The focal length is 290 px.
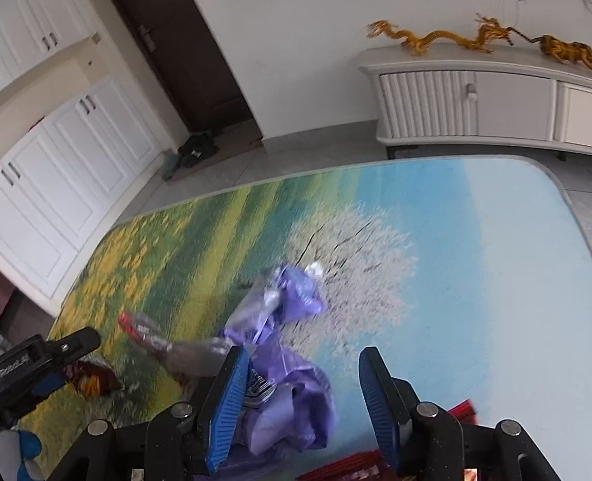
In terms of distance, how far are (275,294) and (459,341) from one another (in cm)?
10.1

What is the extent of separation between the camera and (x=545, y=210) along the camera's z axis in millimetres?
154

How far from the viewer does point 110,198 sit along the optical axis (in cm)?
173.7

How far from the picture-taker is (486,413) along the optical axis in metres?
0.10

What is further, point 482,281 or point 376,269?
point 376,269

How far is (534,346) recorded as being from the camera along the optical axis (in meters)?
0.10

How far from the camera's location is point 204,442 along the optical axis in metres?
0.06

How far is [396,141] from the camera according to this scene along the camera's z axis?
0.92 m

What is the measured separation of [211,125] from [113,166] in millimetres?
817

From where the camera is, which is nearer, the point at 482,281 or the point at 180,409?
the point at 180,409

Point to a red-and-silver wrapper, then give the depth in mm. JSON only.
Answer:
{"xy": [147, 329], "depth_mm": 155}

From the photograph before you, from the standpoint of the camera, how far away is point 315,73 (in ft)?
3.55

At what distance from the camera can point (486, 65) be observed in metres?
0.60

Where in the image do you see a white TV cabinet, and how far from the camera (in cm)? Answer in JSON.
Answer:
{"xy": [523, 101], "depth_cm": 62.2}

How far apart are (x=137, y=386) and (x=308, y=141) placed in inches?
51.79

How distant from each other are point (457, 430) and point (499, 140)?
102.2cm

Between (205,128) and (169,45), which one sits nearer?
(169,45)

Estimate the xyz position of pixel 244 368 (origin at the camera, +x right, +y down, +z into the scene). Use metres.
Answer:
(-0.020, 0.048, 0.101)

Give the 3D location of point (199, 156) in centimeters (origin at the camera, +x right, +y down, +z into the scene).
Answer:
(-61.8, -55.6, 177.9)

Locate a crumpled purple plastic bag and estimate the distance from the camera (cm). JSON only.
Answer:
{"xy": [290, 392], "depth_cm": 9.7}
